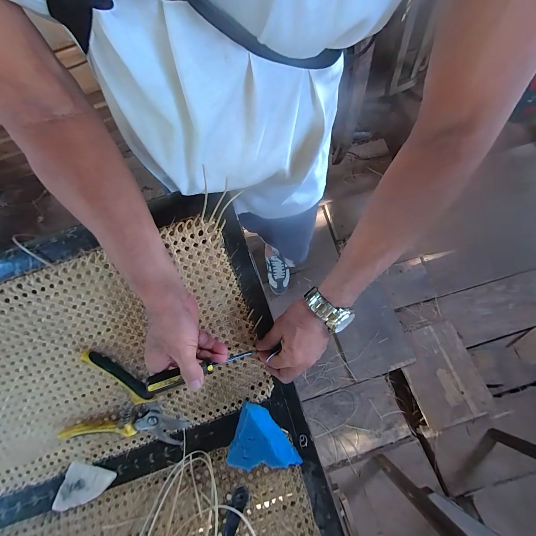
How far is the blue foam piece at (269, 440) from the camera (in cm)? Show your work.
Opposite edges: (226, 460), (302, 460)
True span ~ 11.0 cm
Span in the image = 302 - 226 = 76 px
Focal length ~ 250 px
Depth = focal length * true span / span in the image = 250 * 11.0 / 76 = 36.2 cm
